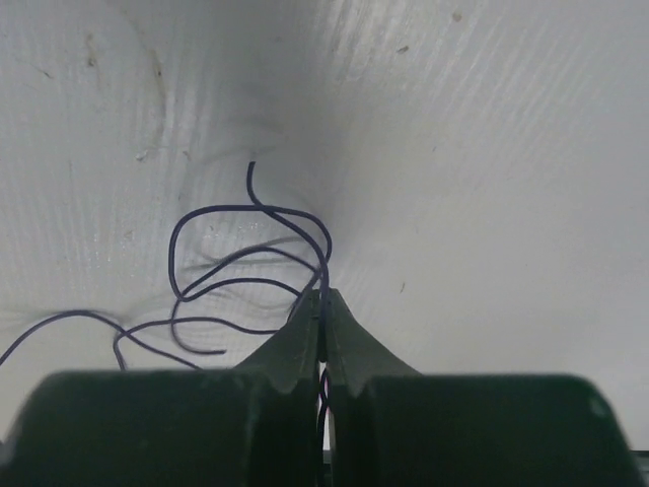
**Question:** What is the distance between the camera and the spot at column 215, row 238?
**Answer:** Approximately 15.1 cm

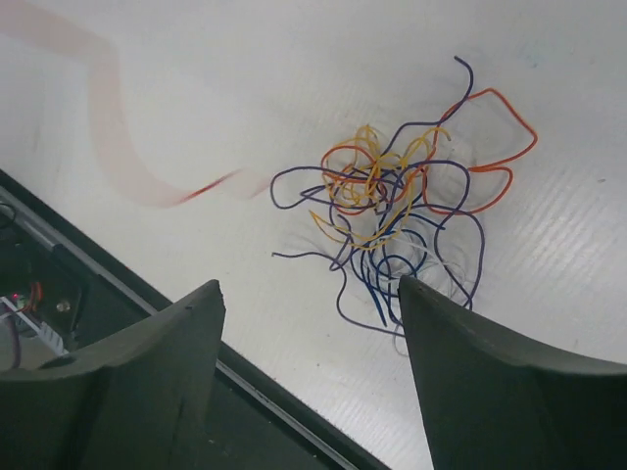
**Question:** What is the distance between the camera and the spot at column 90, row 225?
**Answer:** Approximately 39.4 cm

